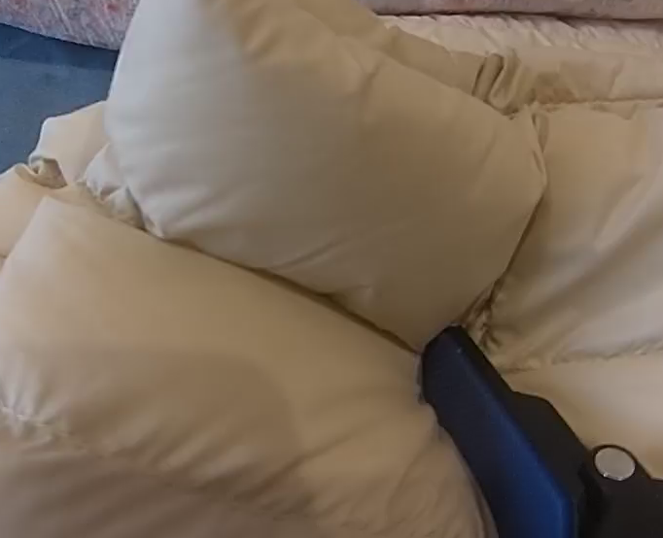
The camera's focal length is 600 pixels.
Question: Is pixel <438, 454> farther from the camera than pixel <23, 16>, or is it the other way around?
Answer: Pixel <23, 16>

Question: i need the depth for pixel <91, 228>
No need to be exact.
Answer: Around 9 centimetres

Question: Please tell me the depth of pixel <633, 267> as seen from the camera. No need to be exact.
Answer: Around 10 centimetres

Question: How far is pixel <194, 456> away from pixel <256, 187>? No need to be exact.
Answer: Around 4 centimetres

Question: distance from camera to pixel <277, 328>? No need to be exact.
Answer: Around 9 centimetres

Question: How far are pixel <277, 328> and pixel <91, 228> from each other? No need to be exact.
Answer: Around 3 centimetres

